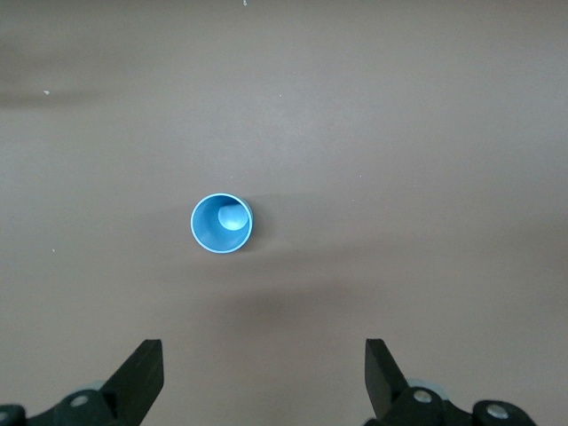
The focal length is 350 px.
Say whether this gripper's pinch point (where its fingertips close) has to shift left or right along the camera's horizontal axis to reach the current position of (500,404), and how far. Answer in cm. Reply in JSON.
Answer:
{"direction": "right", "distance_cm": 7.1}

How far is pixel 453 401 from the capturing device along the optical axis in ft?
1.955

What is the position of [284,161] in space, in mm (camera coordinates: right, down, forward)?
(-4, -88, 545)

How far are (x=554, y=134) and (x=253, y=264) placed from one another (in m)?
0.525

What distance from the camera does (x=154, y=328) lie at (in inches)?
22.68

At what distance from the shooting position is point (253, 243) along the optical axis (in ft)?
1.838

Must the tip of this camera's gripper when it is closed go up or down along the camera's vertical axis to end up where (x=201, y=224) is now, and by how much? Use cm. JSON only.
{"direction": "up", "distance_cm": 5.1}

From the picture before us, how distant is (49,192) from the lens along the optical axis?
545mm

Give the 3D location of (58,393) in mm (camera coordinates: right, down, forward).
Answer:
(-393, 304, 586)

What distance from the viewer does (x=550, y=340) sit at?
1.926ft

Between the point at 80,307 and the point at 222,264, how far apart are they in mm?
250

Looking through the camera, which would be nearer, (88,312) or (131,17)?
(131,17)

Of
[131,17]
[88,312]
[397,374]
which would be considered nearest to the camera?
[397,374]

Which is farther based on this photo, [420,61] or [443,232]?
[443,232]

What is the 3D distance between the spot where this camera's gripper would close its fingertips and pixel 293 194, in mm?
400

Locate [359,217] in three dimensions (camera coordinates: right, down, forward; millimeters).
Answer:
(118, 2, 557)

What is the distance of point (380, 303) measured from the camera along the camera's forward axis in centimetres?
57.4

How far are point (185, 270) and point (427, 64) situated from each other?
1.650 ft

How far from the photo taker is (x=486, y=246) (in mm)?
565

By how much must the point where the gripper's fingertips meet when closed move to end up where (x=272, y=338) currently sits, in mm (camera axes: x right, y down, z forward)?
(-13, 144, 416)

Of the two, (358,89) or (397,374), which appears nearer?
(397,374)

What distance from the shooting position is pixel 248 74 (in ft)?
1.730

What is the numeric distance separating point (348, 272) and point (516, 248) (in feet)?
0.930

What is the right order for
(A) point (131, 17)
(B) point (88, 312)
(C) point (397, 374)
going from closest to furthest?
(C) point (397, 374) → (A) point (131, 17) → (B) point (88, 312)

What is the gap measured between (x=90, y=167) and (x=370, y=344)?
546mm

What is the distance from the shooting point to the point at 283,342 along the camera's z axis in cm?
58.1

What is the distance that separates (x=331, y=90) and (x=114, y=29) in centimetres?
34.3
